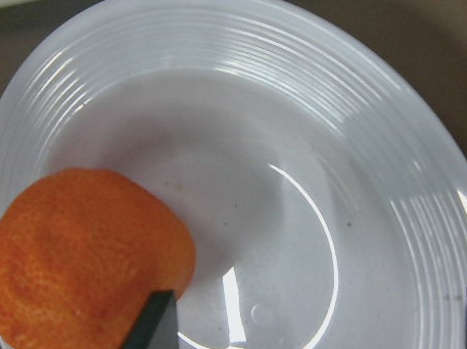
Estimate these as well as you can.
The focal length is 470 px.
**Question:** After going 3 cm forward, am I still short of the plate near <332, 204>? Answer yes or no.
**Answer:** no

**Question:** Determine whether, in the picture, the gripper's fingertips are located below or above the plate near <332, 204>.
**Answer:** below

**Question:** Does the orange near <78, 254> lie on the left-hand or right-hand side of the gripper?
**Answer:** left

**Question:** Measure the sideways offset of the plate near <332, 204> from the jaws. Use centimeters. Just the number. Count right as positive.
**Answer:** +0.6

